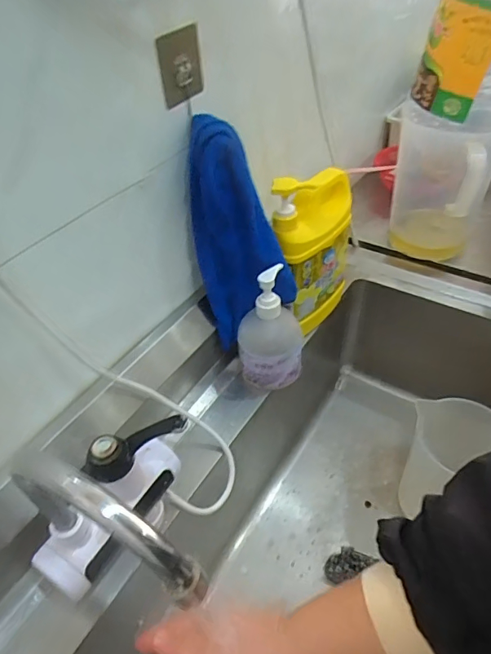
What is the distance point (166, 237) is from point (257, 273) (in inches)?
4.84

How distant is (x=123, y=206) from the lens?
470 millimetres

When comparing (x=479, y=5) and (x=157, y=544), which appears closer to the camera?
(x=157, y=544)

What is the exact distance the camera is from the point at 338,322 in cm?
94.0

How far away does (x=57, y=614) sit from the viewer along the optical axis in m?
0.46

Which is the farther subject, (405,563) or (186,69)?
(186,69)

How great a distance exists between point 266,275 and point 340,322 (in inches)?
16.19

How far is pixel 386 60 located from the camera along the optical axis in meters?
1.11

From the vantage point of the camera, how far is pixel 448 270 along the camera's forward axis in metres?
0.83

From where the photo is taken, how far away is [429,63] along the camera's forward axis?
64.3cm

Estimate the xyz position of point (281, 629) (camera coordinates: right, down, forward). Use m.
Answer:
(0.026, 0.217, 0.333)

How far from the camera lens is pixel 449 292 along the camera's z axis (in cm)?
79.3

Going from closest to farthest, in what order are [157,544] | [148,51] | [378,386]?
1. [157,544]
2. [148,51]
3. [378,386]

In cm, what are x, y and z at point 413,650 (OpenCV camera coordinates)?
(10.4, 19.9, 28.5)

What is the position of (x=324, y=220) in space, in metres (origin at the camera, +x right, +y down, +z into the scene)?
(0.107, -0.144, 0.629)

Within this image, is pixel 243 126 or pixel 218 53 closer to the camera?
pixel 218 53

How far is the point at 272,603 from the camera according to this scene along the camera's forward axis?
71.1cm

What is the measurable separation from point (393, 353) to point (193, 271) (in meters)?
0.51

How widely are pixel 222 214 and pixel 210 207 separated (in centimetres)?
1.6

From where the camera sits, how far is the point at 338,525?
30.56 inches

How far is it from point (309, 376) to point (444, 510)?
0.64 m

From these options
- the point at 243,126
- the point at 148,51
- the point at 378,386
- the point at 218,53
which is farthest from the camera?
the point at 378,386

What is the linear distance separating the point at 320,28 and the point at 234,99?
2.172 feet
